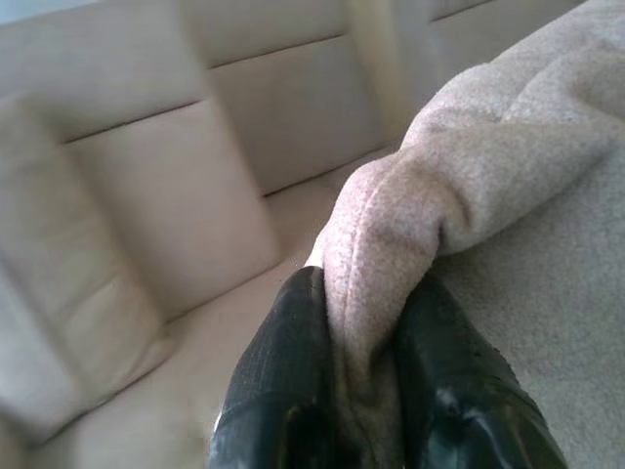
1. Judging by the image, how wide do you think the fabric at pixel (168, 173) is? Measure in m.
0.297 m.
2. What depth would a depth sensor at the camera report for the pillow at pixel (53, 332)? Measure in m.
0.639 m.
